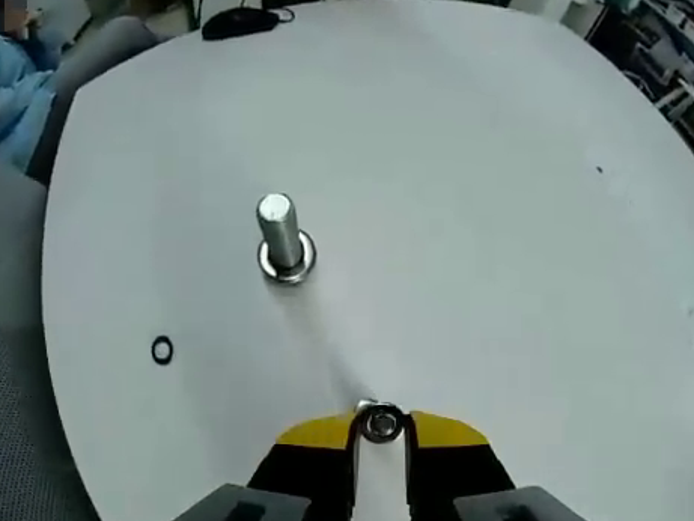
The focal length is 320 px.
Operator: distance camera the point at <217, 164>
I need it in centimeters. Number only.
Robot: 24.1
Operator: How far away from the viewer does the point at <316, 148> sit, in centimeters? Number only.
Robot: 25.3
Operator: As seen in the photo, which lies farther from the camera: the point at <206, 315> or the point at <396, 0>?
Robot: point at <396, 0>
Operator: distance from camera to the point at <572, 365>, in centimeters? Number only.
Robot: 18.5
Operator: Can you measure the point at <206, 315> to the point at <316, 148>, in centimeters? Number only.
Robot: 15.7
